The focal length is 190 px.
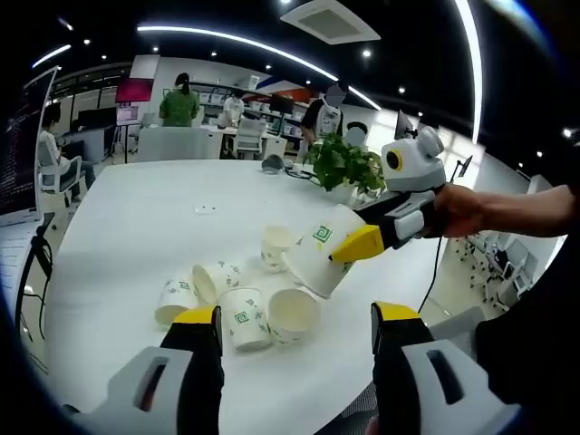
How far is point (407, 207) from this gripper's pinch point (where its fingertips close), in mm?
145

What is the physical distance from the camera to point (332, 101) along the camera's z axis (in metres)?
1.51

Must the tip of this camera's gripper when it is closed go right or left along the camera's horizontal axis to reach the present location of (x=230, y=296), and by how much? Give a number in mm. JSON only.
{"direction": "left", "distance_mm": 93}

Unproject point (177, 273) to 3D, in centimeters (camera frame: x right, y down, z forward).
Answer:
(-23.4, 11.1, 31.7)

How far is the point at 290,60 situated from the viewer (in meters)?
3.79

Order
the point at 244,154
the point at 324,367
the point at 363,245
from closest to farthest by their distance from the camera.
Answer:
1. the point at 363,245
2. the point at 324,367
3. the point at 244,154

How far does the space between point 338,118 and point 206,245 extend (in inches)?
68.29

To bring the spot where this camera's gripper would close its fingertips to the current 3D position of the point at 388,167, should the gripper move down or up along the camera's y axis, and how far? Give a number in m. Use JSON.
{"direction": "up", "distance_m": 0.115}

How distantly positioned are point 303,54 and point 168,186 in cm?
451.2

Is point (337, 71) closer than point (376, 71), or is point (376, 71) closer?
point (376, 71)

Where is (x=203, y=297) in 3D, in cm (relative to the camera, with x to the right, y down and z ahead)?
(-15.4, 13.5, 27.5)

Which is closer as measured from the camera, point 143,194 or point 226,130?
point 143,194

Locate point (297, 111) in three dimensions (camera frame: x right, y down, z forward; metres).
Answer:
(0.075, -3.077, 4.942)

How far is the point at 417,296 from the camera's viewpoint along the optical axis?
42.4cm

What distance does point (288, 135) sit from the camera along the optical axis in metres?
5.03

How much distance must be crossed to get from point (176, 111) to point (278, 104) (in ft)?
8.37

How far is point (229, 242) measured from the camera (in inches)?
17.71

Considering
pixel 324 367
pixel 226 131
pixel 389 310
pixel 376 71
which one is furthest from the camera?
pixel 376 71

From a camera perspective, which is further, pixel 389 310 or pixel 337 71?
pixel 337 71

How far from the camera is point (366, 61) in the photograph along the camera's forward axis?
298.1 centimetres

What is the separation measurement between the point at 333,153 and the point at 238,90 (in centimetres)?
489.8

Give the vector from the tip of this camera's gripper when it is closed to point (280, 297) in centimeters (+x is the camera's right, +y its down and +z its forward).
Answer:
(-1.8, 6.1, 12.4)

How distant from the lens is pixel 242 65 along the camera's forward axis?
12.877 ft

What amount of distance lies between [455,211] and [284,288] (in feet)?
1.09

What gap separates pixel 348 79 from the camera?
13.689 ft

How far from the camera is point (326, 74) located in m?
3.81

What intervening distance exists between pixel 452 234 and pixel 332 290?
0.19 metres
